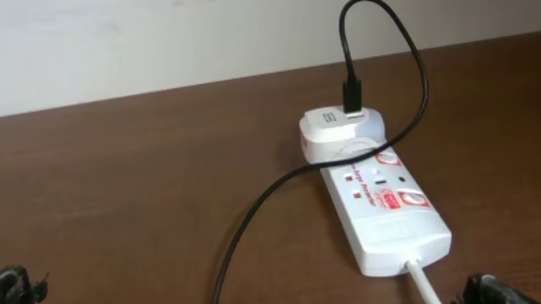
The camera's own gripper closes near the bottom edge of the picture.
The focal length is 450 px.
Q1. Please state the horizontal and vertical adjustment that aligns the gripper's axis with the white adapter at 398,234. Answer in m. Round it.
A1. Right by 0.10 metres, down by 0.12 metres

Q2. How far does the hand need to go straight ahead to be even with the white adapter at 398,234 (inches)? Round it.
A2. 7 inches

